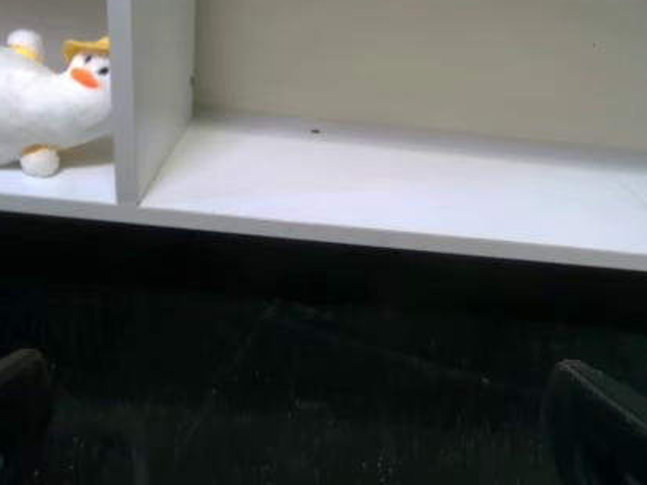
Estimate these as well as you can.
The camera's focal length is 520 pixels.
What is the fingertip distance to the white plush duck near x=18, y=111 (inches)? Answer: About 10.7 in
